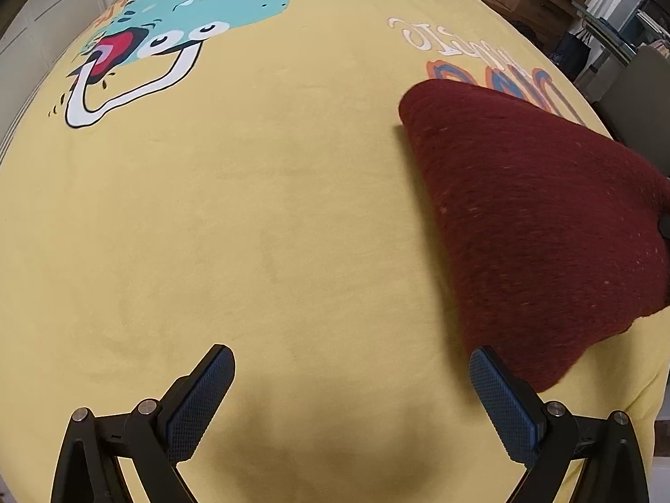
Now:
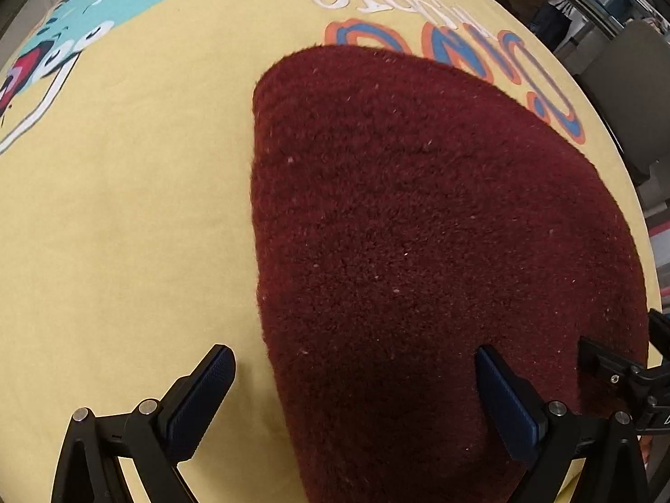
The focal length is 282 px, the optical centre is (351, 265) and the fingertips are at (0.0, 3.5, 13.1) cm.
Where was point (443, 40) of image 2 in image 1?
[499, 81]
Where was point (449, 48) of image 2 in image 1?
[504, 87]
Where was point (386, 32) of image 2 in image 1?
[463, 72]
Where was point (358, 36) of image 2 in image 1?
[447, 74]
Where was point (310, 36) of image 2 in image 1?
[418, 69]
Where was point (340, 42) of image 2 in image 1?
[438, 77]
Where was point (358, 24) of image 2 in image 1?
[444, 65]
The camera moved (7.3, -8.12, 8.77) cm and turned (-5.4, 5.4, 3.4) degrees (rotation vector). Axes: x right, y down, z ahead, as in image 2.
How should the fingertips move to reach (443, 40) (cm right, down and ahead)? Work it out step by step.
In image 1: (499, 81)
Lens distortion: too large to triangulate
Depth ≈ 18.8 cm
Right of the camera ≈ 8.5 cm
Down from the camera ≈ -20.9 cm
Offset = (right, down, depth) - fingertips = (8.5, -20.9, 18.8) - (0.0, 3.5, 13.1) = (8.5, -24.4, 5.7) cm
Between the fingers? no
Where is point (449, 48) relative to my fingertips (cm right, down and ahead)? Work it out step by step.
In image 1: (504, 87)
Lens distortion: too large to triangulate
Depth ≈ 18.6 cm
Right of the camera ≈ 8.8 cm
Down from the camera ≈ -19.6 cm
Offset = (right, down, depth) - fingertips = (8.8, -19.6, 18.6) - (0.0, 3.5, 13.1) = (8.8, -23.1, 5.5) cm
Between the fingers? no
